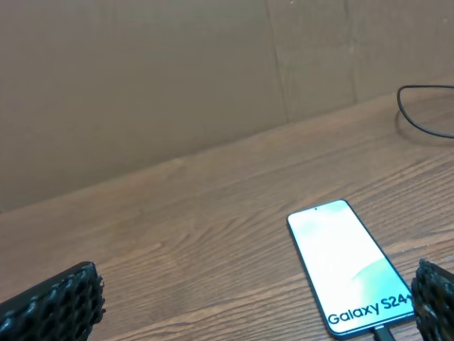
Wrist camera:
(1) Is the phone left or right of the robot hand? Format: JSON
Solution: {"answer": "right"}
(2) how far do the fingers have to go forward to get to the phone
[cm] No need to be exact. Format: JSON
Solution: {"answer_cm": 12}
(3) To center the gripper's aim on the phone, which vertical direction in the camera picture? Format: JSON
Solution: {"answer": "down"}
